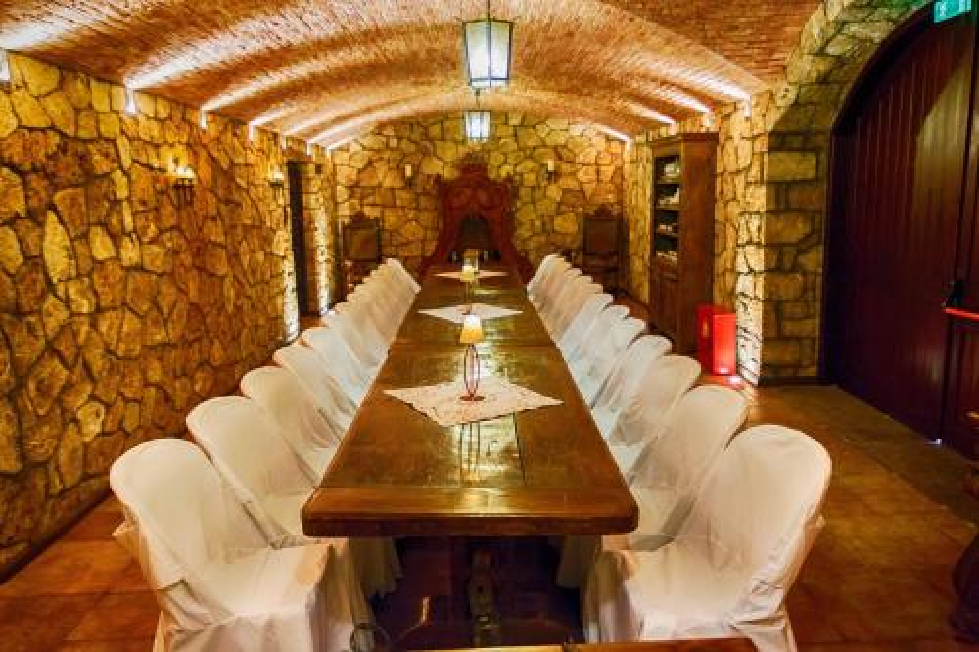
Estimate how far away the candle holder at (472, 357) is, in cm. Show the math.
Edge pixels: (471, 312), (471, 401)
Real size: about 34.8 cm
Size in pixels = 401 - 312 = 89 px
Focal length: about 750 px
Distance = focal length * real size / size in pixels = 750 * 34.8 / 89 = 293.3 cm
